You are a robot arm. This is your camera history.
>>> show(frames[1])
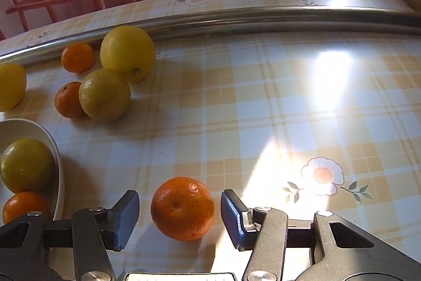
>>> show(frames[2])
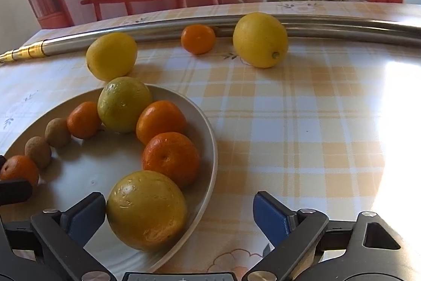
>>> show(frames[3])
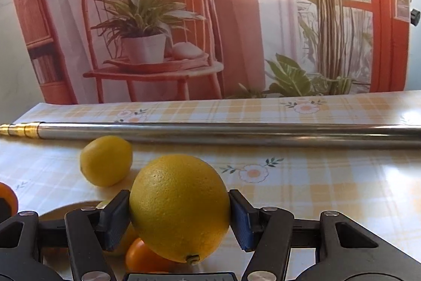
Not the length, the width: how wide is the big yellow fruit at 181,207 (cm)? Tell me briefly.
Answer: I'd say 4.5 cm.
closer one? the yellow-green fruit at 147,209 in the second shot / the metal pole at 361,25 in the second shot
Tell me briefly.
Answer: That's the yellow-green fruit.
